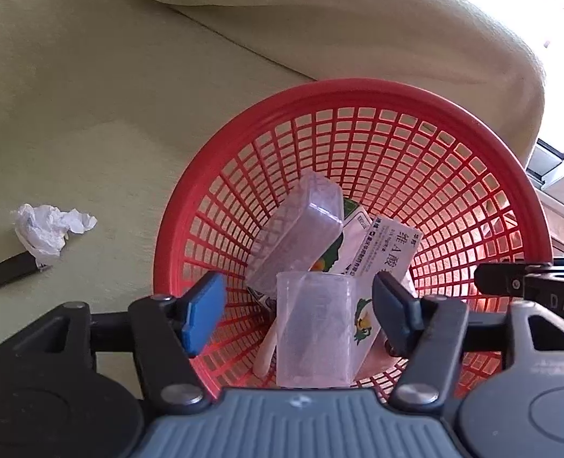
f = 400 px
Prompt: So how far away from us is the small black strip at pixel x=6, y=273 in this picture? Use a full sentence.
Response: From the look of it, the small black strip at pixel x=6, y=273 is 31.2 cm from the camera.

Prompt: Compute the norm of the vector from point x=167, y=14 to the small black strip at pixel x=6, y=273. Use a full sentence.
Response: The 3D distance between point x=167, y=14 and the small black strip at pixel x=6, y=273 comes to 37.4 cm.

Prompt: Along the viewing direction, how far away is point x=468, y=93? Tell me briefly.
Response: The camera is separated from point x=468, y=93 by 38.1 cm.

Prompt: Depth to point x=167, y=14, please. Tell me briefly.
Response: Point x=167, y=14 lies at roughly 46.3 cm from the camera.

Prompt: Which of the crumpled white tissue at pixel x=48, y=229 or point x=286, y=247 is the shorter distance from the camera? Use a full sentence.
Response: Of the crumpled white tissue at pixel x=48, y=229 and point x=286, y=247, the camera is closer to point x=286, y=247.

Prompt: How far away from the viewer does point x=539, y=104 sit? Tell me briefly.
Response: From the lens, point x=539, y=104 is about 33.8 cm away.

